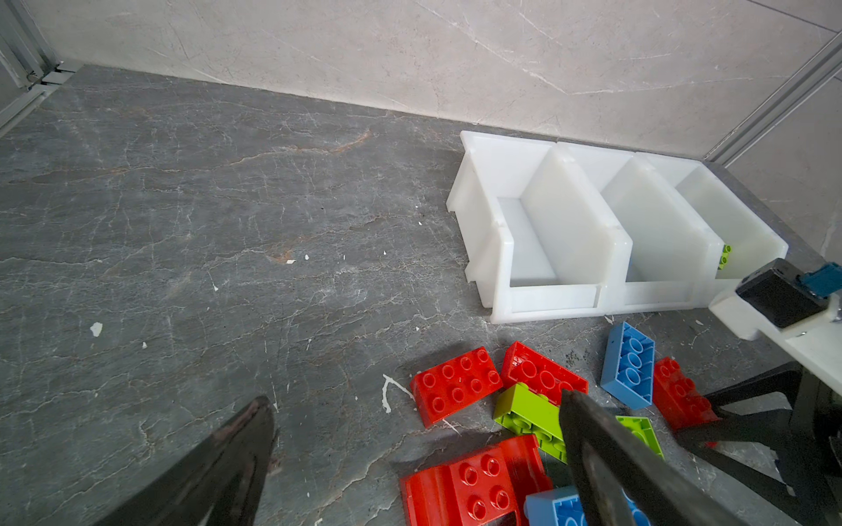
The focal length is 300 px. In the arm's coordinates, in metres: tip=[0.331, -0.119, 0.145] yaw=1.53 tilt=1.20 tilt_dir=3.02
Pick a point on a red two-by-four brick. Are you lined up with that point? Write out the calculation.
Red two-by-four brick: at (463, 380)
Where the gripper would land if lowered vertically: (376, 476)
Error right in the image ≈ 0.058 m
Error up in the image ≈ 0.052 m
Image right, in the arm's axes = (cos(yaw), sin(yaw)) = (cos(1.53), sin(1.53)) = (0.041, 0.999)
Image up, in the arm's axes = (-sin(yaw), cos(yaw)) = (-0.999, 0.041)
Move = error right × image right + error up × image up = 0.058 × (0.041, 0.999) + 0.052 × (-0.999, 0.041) = (-0.050, 0.060) m
New position = tip + move = (0.331, -0.119) + (-0.050, 0.060) = (0.281, -0.059) m
Length of the move = √((-0.050)² + 0.060²) = 0.078 m
Lined up (within 0.02 m)? 0.078 ≥ 0.02, so no
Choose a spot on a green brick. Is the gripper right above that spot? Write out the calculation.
Green brick: at (524, 413)
Where the gripper would land if lowered vertically: (376, 476)
Error right in the image ≈ 0.096 m
Error up in the image ≈ 0.030 m
Image right, in the arm's axes = (cos(yaw), sin(yaw)) = (cos(1.53), sin(1.53)) = (0.041, 0.999)
Image up, in the arm's axes = (-sin(yaw), cos(yaw)) = (-0.999, 0.041)
Move = error right × image right + error up × image up = 0.096 × (0.041, 0.999) + 0.030 × (-0.999, 0.041) = (-0.026, 0.097) m
New position = tip + move = (0.331, -0.119) + (-0.026, 0.097) = (0.305, -0.022) m
Length of the move = √((-0.026)² + 0.097²) = 0.100 m
Lined up (within 0.02 m)? 0.100 ≥ 0.02, so no
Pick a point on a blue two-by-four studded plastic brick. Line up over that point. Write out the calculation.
Blue two-by-four studded plastic brick: at (629, 353)
Where the gripper would land if lowered vertically: (376, 476)
Error right in the image ≈ 0.218 m
Error up in the image ≈ 0.084 m
Image right, in the arm's axes = (cos(yaw), sin(yaw)) = (cos(1.53), sin(1.53)) = (0.041, 0.999)
Image up, in the arm's axes = (-sin(yaw), cos(yaw)) = (-0.999, 0.041)
Move = error right × image right + error up × image up = 0.218 × (0.041, 0.999) + 0.084 × (-0.999, 0.041) = (-0.075, 0.221) m
New position = tip + move = (0.331, -0.119) + (-0.075, 0.221) = (0.256, 0.102) m
Length of the move = √((-0.075)² + 0.221²) = 0.233 m
Lined up before moving (within 0.02 m)? 0.233 ≥ 0.02, so no
